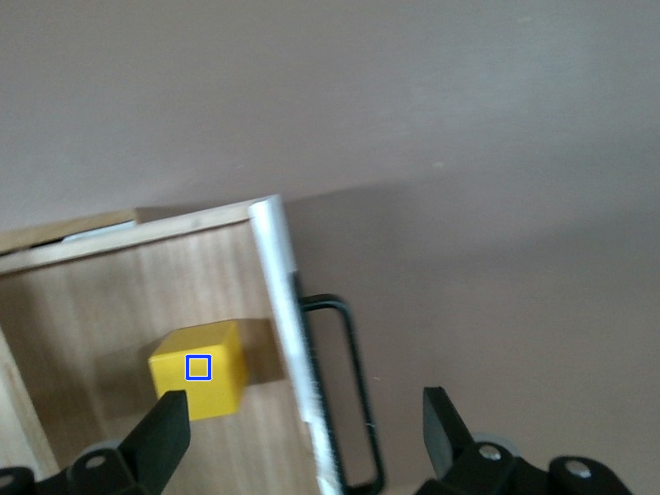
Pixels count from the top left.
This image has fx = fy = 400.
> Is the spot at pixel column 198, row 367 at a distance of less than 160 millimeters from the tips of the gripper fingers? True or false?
true
